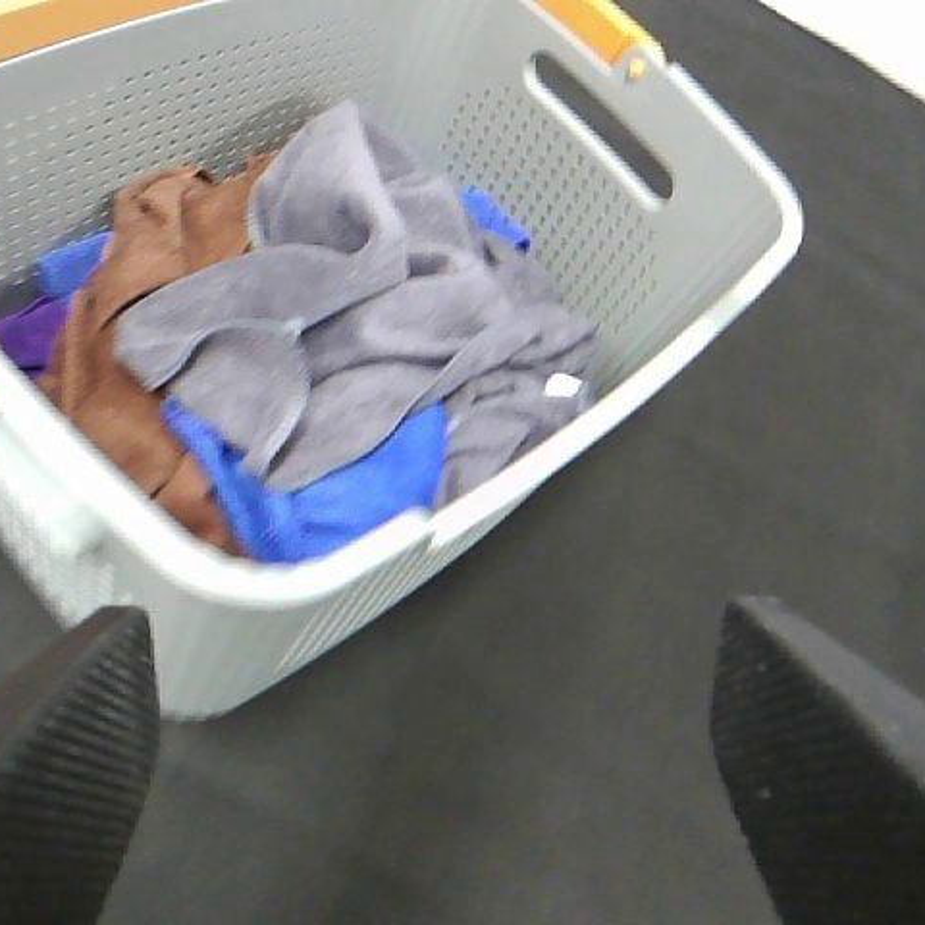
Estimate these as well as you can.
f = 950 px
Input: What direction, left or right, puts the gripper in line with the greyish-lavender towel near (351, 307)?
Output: left
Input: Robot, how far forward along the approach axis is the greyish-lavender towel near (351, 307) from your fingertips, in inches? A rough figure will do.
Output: 14
